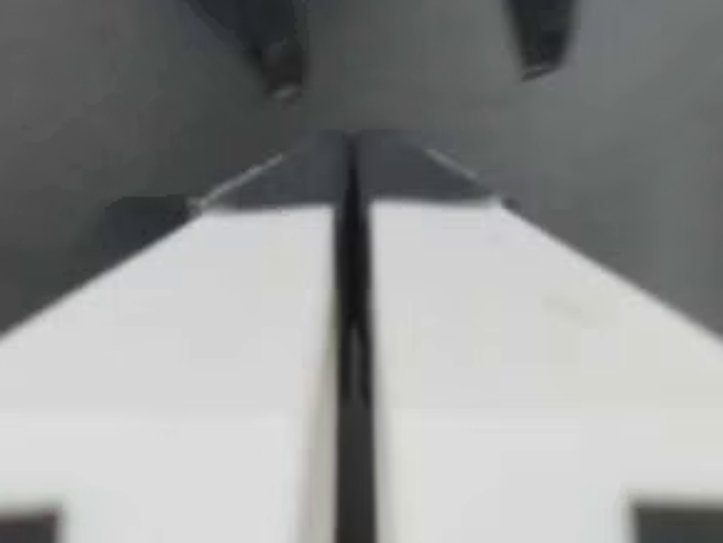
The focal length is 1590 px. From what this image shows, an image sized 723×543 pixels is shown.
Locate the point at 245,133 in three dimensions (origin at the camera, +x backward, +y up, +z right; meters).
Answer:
(-0.471, 0.041, -0.034)

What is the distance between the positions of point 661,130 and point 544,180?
4.3 cm

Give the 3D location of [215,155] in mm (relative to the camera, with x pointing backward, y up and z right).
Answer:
(-465, 34, -43)

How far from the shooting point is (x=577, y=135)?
475 millimetres

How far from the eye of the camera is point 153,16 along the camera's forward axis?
499 millimetres

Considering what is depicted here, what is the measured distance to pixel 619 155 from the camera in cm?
47.1

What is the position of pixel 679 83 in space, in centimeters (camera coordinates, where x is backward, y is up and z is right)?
(-49.1, 5.8, 9.8)

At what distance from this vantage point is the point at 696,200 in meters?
0.462

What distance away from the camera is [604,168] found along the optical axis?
46.8cm

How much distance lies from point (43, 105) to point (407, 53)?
11.3 cm

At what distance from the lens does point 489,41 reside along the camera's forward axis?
498 millimetres

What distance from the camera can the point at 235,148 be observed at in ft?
1.533

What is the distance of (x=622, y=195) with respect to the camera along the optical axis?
0.462 meters

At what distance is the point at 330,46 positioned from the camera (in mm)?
494
